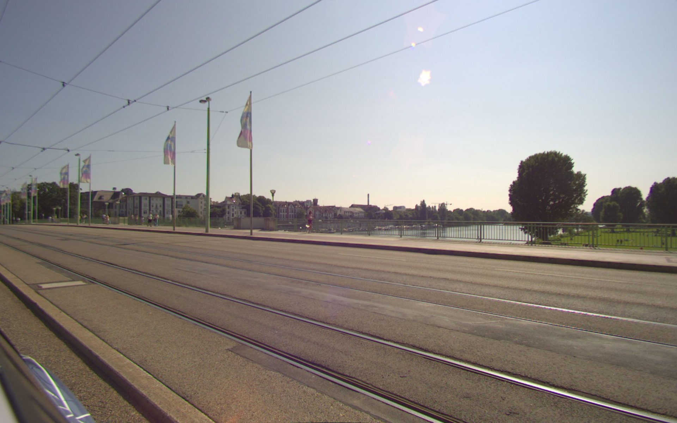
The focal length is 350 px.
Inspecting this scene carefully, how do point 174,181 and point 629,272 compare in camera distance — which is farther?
point 174,181

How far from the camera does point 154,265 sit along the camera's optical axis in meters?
9.77

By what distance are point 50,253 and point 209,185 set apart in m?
16.2

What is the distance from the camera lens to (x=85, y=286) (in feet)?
22.4

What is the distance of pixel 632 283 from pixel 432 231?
1271cm

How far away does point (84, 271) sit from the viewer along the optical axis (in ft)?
28.8

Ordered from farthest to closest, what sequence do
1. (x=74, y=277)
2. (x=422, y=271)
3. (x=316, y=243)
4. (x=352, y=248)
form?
1. (x=316, y=243)
2. (x=352, y=248)
3. (x=422, y=271)
4. (x=74, y=277)

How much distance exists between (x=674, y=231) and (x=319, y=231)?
761 inches

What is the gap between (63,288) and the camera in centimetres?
666

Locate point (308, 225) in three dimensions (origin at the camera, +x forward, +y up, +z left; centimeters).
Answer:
(2678, -112, 186)

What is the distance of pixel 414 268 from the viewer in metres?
10.1

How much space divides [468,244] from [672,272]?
7.64m

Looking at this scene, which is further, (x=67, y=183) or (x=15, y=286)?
(x=67, y=183)

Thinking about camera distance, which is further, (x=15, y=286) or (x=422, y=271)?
(x=422, y=271)

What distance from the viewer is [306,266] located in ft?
31.8

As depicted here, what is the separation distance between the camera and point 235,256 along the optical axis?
40.0 feet

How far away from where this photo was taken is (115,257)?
39.2 feet

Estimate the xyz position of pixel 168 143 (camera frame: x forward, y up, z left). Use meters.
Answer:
(31.92, 5.92, 14.92)

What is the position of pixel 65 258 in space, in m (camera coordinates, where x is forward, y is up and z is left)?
(11.58, -1.55, 8.83)

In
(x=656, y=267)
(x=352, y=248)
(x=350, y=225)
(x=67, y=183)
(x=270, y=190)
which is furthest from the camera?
(x=67, y=183)

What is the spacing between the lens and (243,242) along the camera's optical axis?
844 inches

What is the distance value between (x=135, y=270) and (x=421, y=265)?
8081 millimetres

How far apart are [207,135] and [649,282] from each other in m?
28.2
